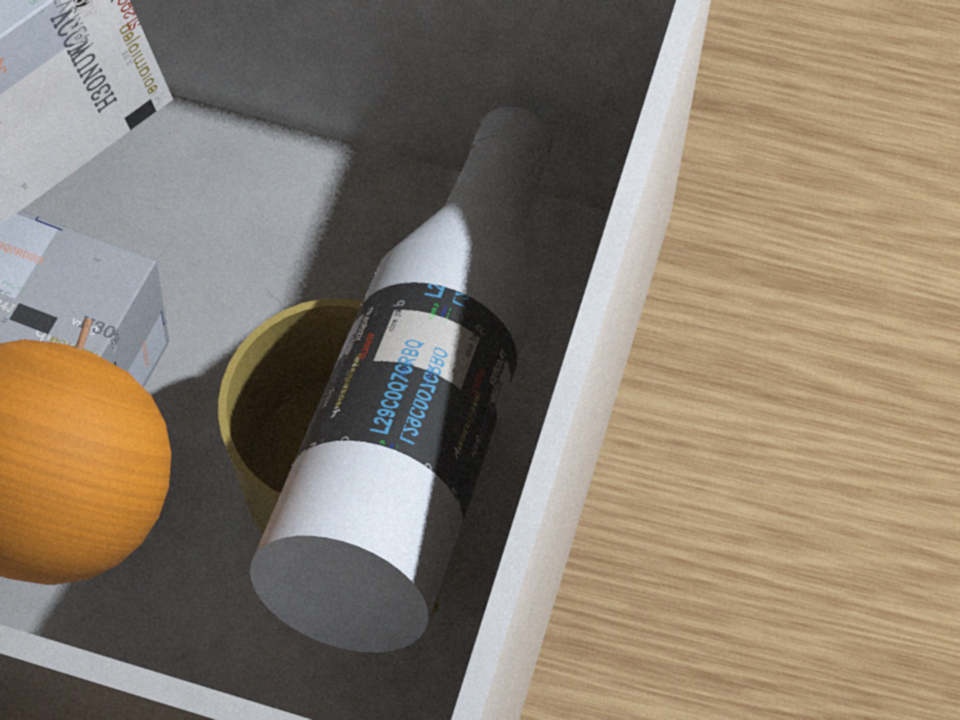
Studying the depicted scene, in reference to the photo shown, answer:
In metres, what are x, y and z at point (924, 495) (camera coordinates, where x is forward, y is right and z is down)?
(0.821, 0.182, 0.056)

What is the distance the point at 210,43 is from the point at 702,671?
327mm

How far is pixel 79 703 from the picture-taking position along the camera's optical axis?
2.024 ft

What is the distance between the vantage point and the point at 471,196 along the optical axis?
749mm

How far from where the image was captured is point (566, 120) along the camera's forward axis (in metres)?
0.805

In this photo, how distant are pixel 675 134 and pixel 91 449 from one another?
0.248 m

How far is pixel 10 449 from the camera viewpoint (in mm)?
602

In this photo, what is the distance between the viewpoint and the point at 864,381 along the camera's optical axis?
84.0 centimetres

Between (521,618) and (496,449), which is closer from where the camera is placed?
(521,618)

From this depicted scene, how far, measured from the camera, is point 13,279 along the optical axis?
2.328 ft

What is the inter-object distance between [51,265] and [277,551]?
15.1cm

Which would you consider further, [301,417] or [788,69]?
[788,69]

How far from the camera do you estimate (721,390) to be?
2.753 ft

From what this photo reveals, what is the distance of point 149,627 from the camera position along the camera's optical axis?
79.9 cm

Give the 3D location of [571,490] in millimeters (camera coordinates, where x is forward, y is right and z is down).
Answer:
(701, 32, 46)

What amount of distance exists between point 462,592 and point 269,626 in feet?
0.256

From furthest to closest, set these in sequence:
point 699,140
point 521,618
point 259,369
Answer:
point 699,140
point 259,369
point 521,618

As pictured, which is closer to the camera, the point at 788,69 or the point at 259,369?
the point at 259,369

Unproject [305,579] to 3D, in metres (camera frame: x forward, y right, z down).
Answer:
(0.643, -0.056, 0.070)

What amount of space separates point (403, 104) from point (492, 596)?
1.018 feet

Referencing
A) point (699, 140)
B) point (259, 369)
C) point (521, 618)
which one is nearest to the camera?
point (521, 618)

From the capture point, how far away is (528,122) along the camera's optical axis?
2.561 ft

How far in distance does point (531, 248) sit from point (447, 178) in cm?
5.0
